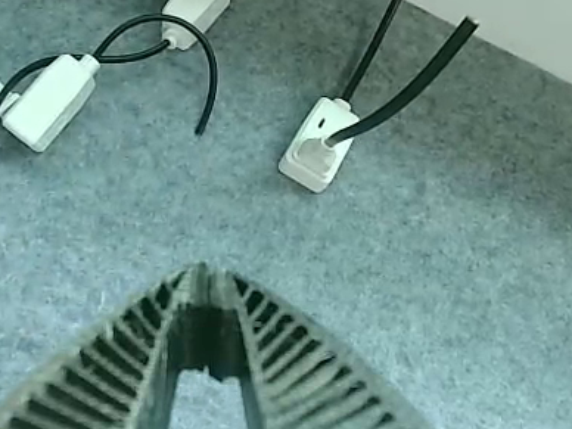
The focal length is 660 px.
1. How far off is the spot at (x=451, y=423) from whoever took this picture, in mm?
The spot at (x=451, y=423) sits about 365 mm away.
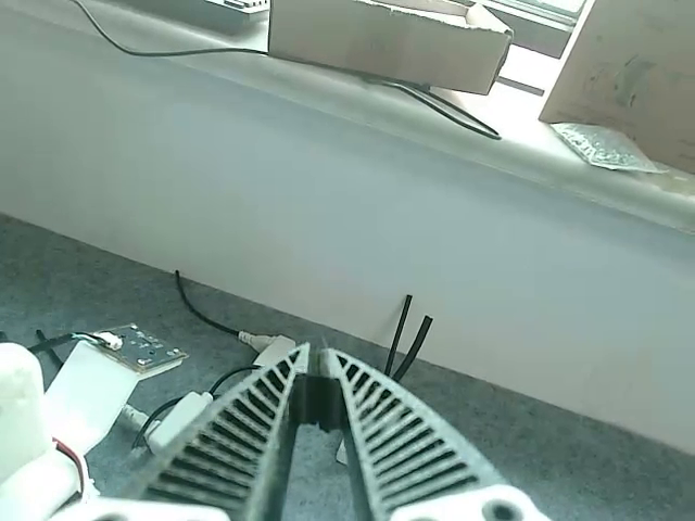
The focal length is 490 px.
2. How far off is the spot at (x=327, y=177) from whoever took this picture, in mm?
The spot at (x=327, y=177) sits about 446 mm away.
